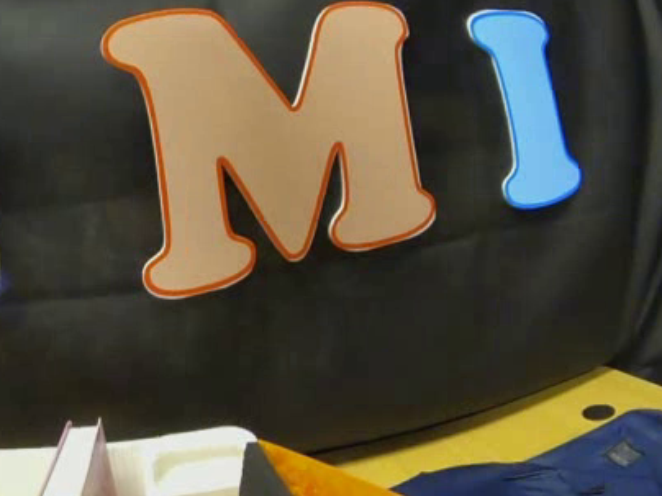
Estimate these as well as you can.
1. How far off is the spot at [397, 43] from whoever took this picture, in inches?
Approximately 22.9 inches.
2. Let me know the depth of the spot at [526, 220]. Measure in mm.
The spot at [526, 220] sits about 700 millimetres away.
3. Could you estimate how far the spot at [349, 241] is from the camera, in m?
0.599 metres.
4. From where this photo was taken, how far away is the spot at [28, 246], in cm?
The camera is 48.5 centimetres from the spot at [28, 246].
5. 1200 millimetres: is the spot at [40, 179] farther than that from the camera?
No.
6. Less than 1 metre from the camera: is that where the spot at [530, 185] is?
Yes.
